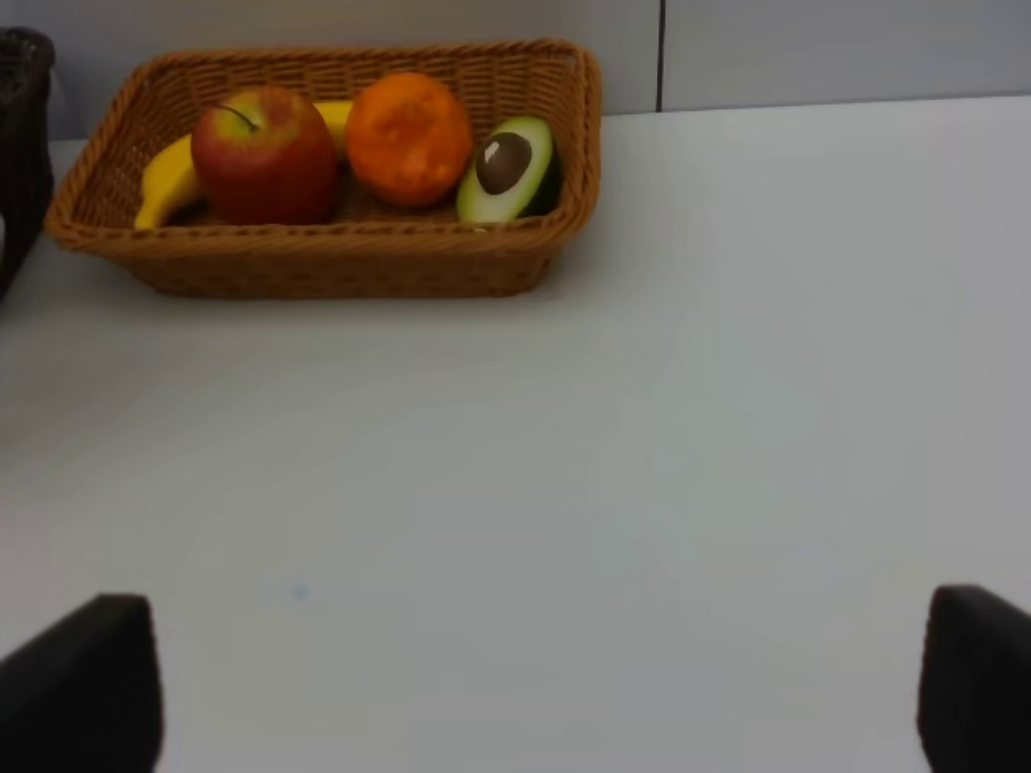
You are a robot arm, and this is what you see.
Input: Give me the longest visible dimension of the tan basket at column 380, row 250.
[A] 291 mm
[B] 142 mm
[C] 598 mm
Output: [A]
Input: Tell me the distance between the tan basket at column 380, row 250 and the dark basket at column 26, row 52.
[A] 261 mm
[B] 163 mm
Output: [A]
